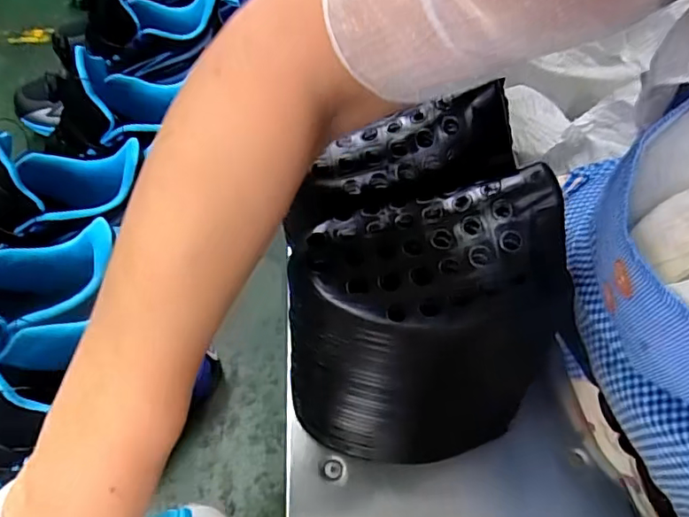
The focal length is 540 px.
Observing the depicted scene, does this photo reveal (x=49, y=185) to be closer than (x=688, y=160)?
No

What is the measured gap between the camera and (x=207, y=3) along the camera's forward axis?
59.9 cm

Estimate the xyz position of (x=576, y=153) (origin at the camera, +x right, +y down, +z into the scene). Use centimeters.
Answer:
(28.0, -12.7, 65.4)

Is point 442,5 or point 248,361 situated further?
point 248,361

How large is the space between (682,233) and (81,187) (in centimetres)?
47.1

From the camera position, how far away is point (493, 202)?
281 millimetres

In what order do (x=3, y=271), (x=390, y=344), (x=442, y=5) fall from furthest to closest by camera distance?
(x=3, y=271) → (x=390, y=344) → (x=442, y=5)

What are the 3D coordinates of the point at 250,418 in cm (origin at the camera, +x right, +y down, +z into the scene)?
(-7.7, 13.0, 44.0)

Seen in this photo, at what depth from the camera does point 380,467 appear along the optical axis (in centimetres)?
38.7

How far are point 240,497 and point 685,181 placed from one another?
1.167 ft

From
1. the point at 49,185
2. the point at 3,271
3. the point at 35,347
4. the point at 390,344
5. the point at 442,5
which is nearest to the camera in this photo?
the point at 442,5

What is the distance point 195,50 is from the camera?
23.80 inches

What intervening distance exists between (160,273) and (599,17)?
0.187m

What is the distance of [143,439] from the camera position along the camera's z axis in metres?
0.219

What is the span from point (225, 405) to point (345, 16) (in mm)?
343

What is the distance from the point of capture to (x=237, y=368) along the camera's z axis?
1.530 ft

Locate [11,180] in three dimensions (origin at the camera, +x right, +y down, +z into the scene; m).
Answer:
(-0.250, -0.059, 0.407)

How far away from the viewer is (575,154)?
0.654 metres

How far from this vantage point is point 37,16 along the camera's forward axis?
79.2 centimetres

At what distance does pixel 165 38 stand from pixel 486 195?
1.454ft

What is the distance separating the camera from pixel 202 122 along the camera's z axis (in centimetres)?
21.2
